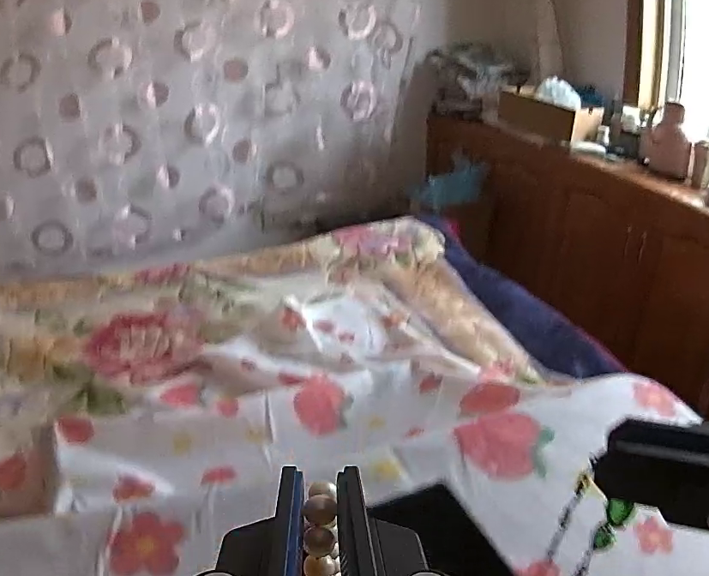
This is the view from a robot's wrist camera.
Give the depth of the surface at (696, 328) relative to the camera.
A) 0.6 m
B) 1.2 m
B
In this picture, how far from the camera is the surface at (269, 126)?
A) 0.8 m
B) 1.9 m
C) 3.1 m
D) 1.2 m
B
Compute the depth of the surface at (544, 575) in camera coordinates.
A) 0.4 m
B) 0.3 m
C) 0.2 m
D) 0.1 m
B
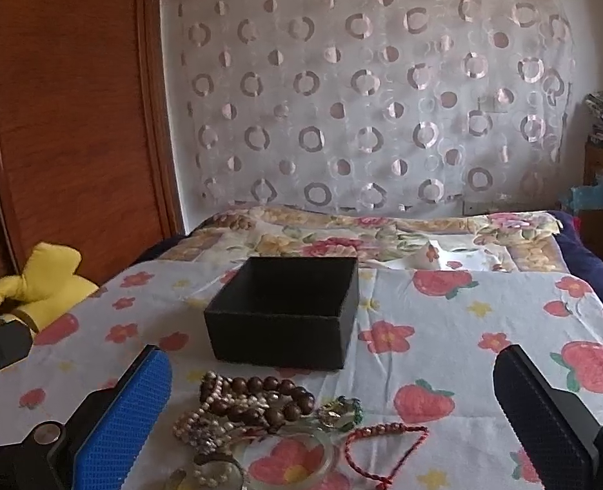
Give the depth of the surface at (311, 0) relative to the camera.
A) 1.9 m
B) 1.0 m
A
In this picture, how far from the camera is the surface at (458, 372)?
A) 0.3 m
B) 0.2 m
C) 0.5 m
A
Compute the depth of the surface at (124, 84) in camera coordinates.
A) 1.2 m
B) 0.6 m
A
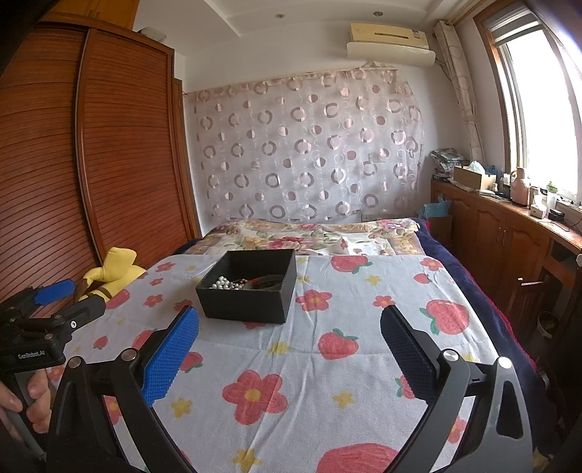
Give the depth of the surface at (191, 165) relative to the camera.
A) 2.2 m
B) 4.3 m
A
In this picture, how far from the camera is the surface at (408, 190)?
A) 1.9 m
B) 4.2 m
A
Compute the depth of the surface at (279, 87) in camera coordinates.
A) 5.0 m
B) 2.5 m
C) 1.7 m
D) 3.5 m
C
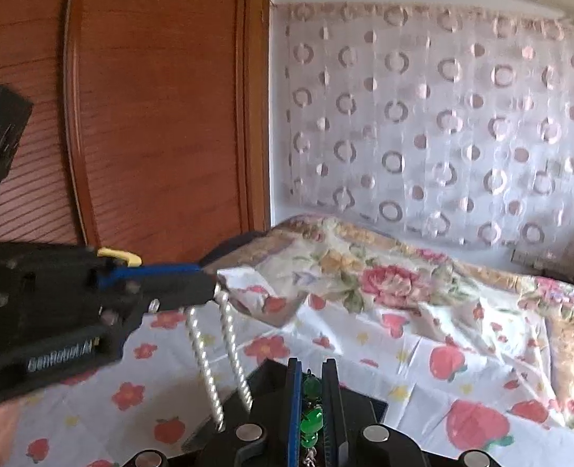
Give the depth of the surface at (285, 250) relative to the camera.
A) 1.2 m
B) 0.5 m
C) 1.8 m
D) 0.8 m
A
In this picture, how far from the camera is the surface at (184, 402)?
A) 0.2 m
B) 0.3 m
B
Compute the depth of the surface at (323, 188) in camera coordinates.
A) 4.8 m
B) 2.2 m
B
